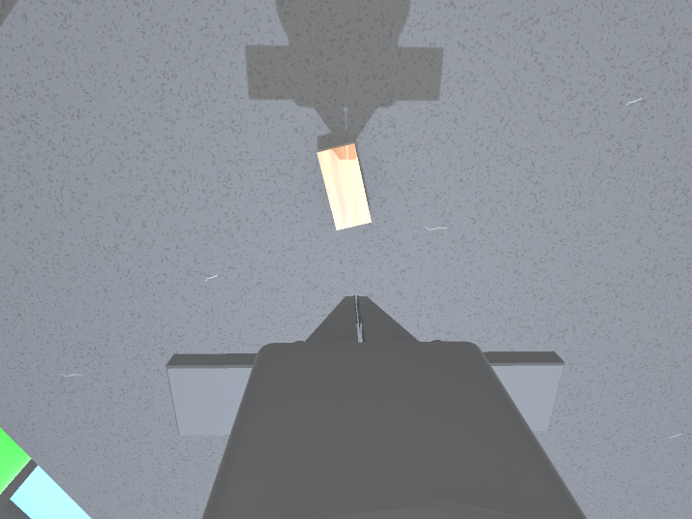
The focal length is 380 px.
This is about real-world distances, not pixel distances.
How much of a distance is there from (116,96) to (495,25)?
0.697 feet

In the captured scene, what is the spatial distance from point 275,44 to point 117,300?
19.3 cm

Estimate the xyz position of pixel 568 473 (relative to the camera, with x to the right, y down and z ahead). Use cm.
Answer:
(19.4, 18.7, 33.1)

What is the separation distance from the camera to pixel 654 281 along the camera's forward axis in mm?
266

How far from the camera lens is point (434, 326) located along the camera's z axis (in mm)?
273

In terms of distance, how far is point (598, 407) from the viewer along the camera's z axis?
30.5cm

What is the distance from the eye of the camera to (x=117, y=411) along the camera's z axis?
29.1cm

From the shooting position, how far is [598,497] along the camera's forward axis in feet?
1.12

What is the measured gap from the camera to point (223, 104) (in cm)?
21.6

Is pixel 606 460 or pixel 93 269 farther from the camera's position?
pixel 606 460

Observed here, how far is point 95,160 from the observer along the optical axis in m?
0.23

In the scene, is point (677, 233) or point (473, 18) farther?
point (677, 233)

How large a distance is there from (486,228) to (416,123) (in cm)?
8.2

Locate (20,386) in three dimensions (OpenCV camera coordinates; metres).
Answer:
(-0.240, 0.094, 0.280)

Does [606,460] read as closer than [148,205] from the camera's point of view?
No

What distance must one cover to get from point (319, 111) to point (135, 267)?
0.16 m

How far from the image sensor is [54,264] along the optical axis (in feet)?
0.81
